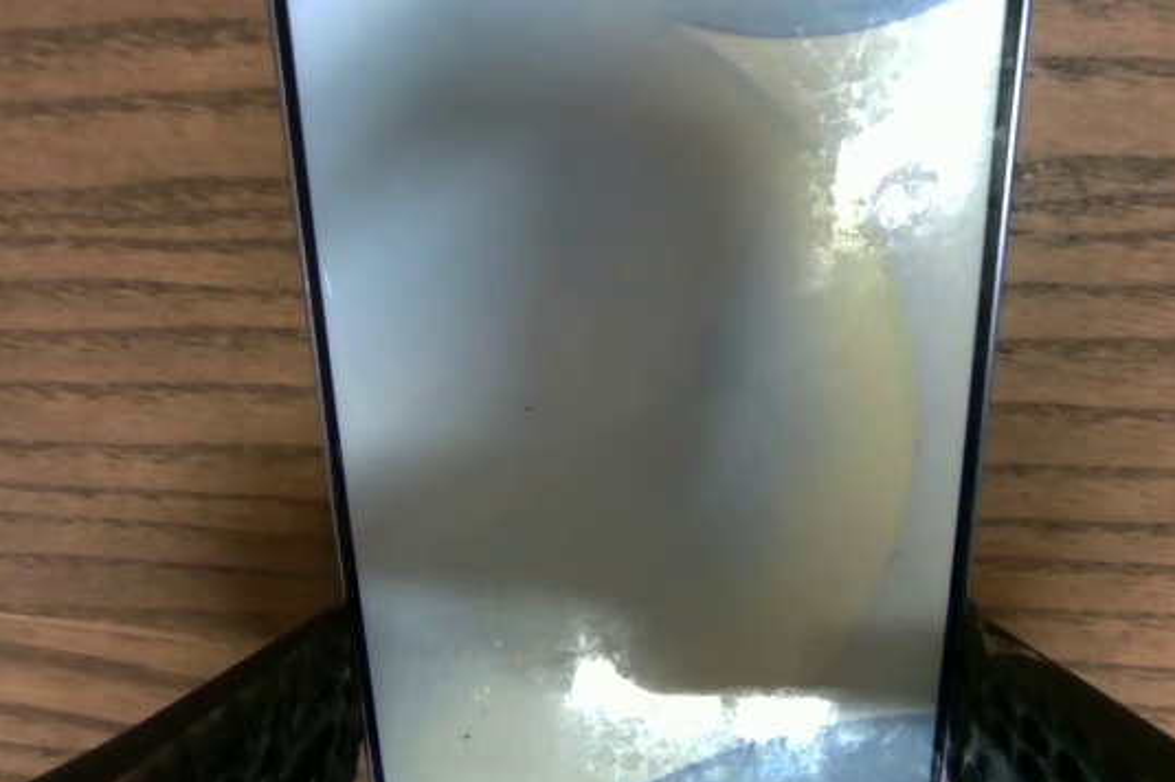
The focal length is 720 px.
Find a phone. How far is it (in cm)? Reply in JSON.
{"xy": [653, 198], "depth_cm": 7.5}
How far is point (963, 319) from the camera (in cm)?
8.0
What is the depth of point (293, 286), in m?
0.09
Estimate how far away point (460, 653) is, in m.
0.09
